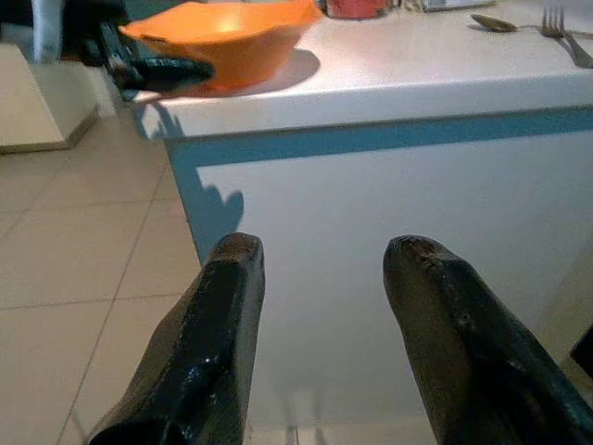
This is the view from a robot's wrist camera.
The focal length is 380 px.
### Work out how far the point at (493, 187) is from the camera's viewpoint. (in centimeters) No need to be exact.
44 cm

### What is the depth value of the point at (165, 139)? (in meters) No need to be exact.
0.38 m

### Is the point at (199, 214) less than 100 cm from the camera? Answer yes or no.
yes

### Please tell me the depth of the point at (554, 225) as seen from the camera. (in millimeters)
480 mm

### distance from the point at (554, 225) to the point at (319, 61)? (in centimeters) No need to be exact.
37 cm

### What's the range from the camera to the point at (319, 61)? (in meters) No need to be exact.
0.42 m

